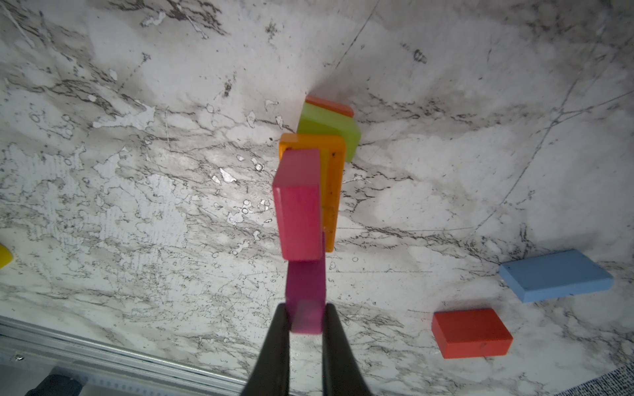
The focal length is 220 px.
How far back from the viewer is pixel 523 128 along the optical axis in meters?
0.14

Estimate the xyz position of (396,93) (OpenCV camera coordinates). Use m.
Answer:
(0.055, -0.056, 0.137)

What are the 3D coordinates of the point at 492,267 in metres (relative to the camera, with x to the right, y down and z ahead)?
(0.171, 0.067, 0.205)

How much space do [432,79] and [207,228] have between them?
19.6 cm

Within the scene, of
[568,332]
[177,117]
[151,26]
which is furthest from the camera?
[568,332]

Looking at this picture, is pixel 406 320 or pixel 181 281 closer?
pixel 181 281

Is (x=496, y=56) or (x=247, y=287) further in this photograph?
(x=247, y=287)

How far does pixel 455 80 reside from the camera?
5.21 inches

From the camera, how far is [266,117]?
146 millimetres

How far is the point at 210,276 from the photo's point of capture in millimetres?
222

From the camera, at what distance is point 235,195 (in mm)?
176

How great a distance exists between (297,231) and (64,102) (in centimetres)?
18.4

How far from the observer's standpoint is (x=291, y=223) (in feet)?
0.24

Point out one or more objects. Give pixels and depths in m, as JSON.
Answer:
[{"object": "magenta block", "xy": [305, 291], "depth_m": 0.082}, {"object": "red block", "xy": [471, 332], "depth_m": 0.218}, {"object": "blue block", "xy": [555, 274], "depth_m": 0.181}]

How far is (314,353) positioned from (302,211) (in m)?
0.29

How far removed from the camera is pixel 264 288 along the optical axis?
22.9 centimetres

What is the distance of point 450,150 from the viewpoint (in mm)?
153

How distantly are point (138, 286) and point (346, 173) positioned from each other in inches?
9.56
